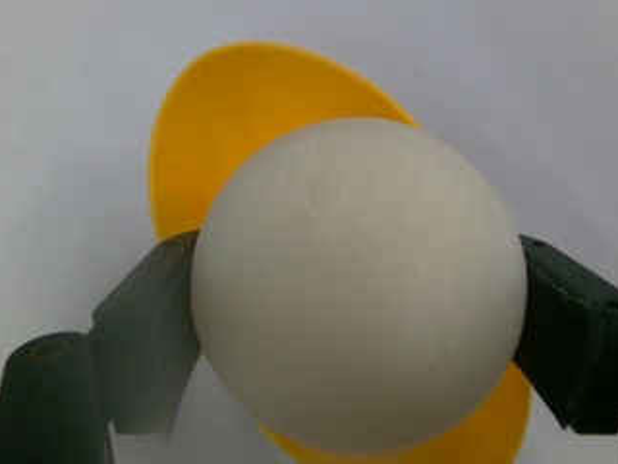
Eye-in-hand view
What's the ball's width?
Just about 6.0cm.
